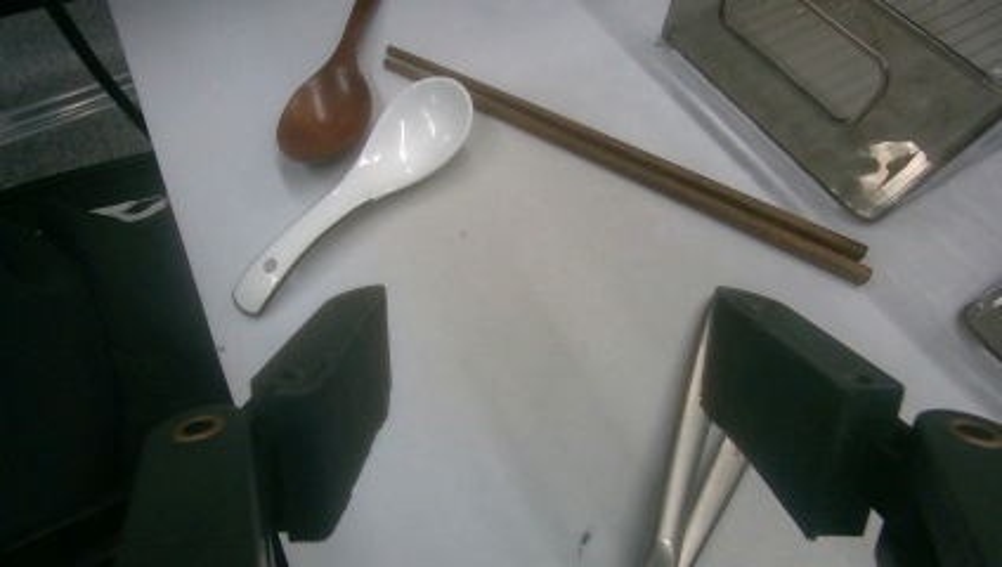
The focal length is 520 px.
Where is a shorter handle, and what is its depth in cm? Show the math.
Position in the image: (263, 277)
Edges: (237, 306), (356, 184)
Size in pixels = √((356 - 237)² + (306 - 184)²) = 170 px
Real size ≈ 6.9 cm
Distance = focal length × real size / size in pixels = 520 × 6.9 / 170 = 21.1 cm
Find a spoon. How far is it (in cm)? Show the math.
Position in the image: (421, 126)
Edges: (241, 309), (461, 88)
Size in pixels = √((461 - 241)² + (309 - 88)²) = 312 px
Real size ≈ 13.4 cm
Distance = focal length × real size / size in pixels = 520 × 13.4 / 312 = 22.3 cm
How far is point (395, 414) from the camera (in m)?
0.189
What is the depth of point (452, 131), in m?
0.230
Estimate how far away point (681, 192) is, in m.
0.233
